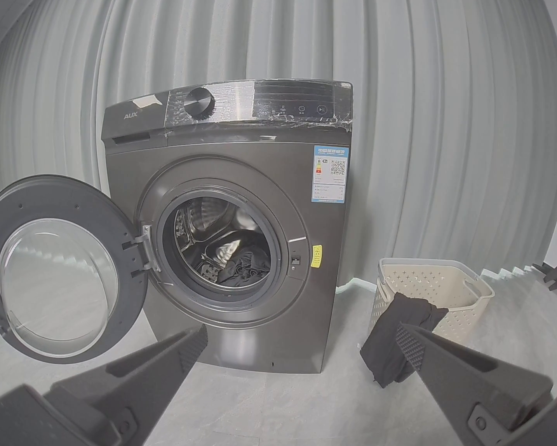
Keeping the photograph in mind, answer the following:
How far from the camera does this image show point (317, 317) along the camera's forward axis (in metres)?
0.504

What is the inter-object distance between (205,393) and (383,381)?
0.588m

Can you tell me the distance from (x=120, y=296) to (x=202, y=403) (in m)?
0.427

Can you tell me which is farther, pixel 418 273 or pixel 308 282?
pixel 418 273

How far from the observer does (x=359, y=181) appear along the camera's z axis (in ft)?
2.971

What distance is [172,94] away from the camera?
1.223ft

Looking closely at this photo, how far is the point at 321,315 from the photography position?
50.1 cm

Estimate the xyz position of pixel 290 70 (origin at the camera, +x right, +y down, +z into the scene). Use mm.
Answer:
(42, -716, 816)

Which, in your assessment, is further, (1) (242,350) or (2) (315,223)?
(1) (242,350)

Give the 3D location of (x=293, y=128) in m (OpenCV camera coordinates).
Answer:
(0.026, -0.180, 0.365)

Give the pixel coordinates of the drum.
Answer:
[239, 266]

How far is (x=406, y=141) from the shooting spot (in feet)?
2.663

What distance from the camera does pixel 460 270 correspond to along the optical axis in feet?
1.987

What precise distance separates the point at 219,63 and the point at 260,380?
131.9 centimetres

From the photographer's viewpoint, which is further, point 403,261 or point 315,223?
point 403,261

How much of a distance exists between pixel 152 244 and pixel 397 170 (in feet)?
3.434

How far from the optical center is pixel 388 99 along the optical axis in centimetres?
80.1

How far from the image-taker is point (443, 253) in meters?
0.962
